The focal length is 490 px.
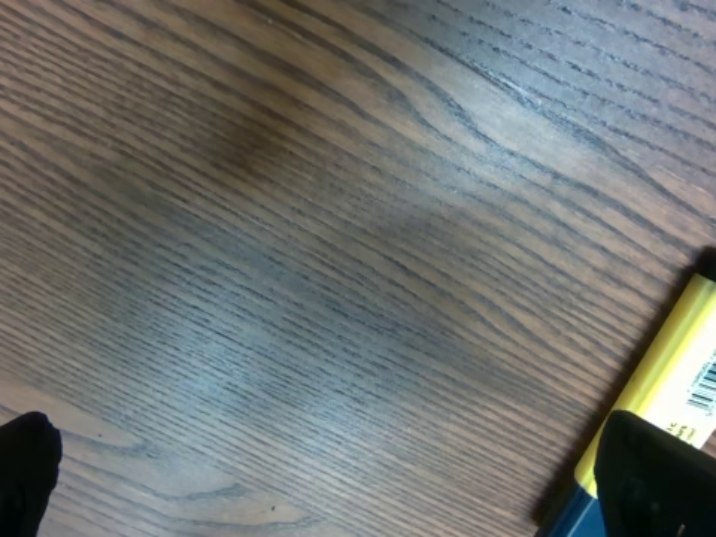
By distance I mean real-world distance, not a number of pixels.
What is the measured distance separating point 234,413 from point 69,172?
3.83 inches

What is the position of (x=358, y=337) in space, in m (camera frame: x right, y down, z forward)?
(0.000, 0.023, 0.159)

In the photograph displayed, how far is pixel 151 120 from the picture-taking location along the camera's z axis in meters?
0.135

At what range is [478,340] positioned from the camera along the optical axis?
0.158 m

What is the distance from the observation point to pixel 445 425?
170 millimetres

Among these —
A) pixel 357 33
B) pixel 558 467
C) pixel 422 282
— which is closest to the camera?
pixel 357 33

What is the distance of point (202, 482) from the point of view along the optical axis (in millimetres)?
182

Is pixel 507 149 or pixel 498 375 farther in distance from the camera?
pixel 498 375

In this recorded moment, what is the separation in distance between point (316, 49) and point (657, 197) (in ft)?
0.335

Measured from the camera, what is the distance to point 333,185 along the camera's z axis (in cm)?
14.1

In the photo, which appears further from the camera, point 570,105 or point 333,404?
point 333,404

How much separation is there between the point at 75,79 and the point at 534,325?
0.155m

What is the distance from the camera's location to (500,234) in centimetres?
14.6

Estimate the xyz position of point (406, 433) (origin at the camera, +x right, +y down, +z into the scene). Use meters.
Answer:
(0.017, 0.058, 0.171)

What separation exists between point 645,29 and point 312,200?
95 millimetres

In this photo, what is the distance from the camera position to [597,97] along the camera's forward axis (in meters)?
0.132

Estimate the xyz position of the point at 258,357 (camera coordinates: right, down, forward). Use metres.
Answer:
(-0.034, 0.030, 0.162)

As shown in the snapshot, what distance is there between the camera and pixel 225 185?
14.1cm

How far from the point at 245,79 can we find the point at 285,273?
0.058m

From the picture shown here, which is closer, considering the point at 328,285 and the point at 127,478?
the point at 328,285

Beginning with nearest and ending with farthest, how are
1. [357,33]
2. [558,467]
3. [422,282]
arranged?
1. [357,33]
2. [422,282]
3. [558,467]

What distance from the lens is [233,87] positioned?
0.132 metres
